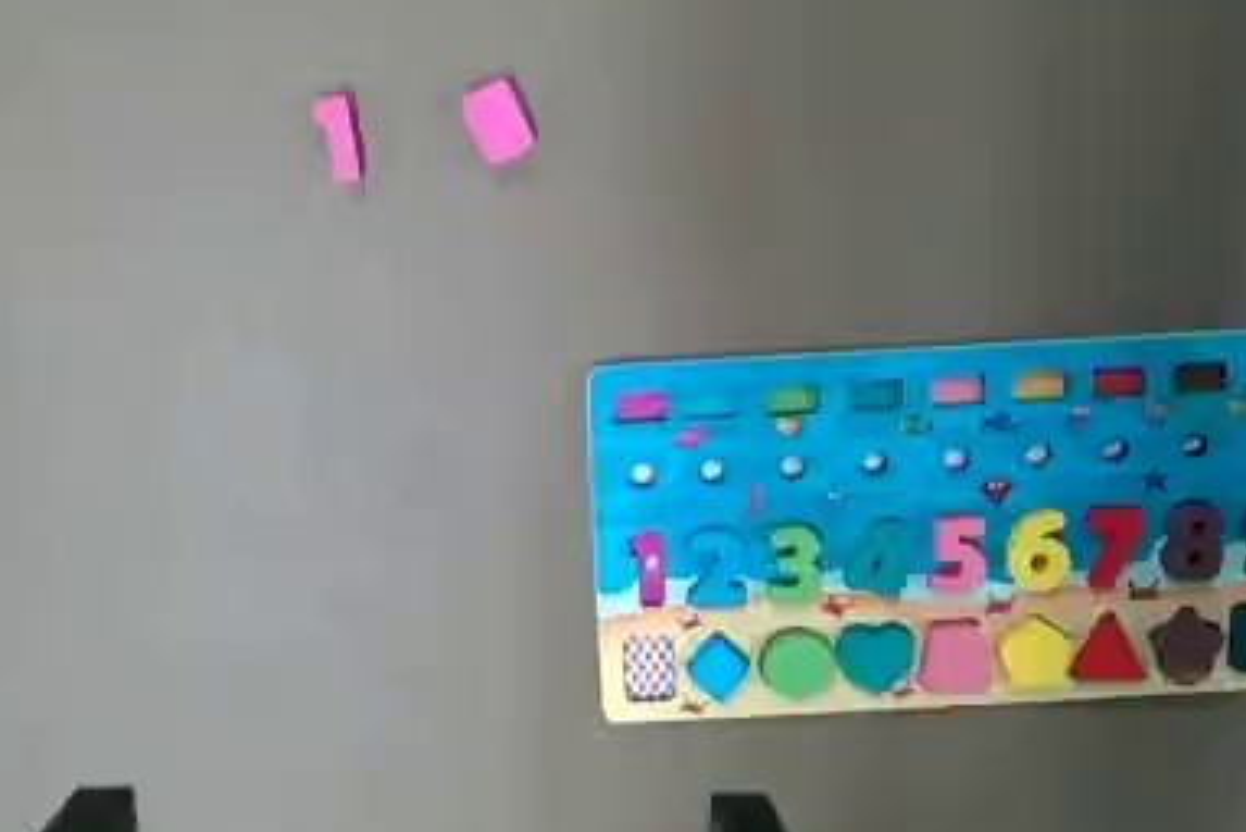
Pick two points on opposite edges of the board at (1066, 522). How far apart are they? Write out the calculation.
Physical span ≈ 18.0 cm
Endpoints: (1057, 339), (1076, 701)
Span in pixels = √((1076 − 1057)² + (701 − 339)²) = 362 px
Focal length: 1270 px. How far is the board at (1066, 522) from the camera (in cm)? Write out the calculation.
Depth = focal length × physical span / span in pixels = 1270 × 18.0 / 362 = 63.1 cm
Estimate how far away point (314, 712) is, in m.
0.63
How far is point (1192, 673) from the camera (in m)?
0.61
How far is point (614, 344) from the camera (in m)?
0.59
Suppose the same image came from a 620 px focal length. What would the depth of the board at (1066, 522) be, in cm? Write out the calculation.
Depth = focal length × physical span / span in pixels = 620 × 18.0 / 362 = 30.8 cm
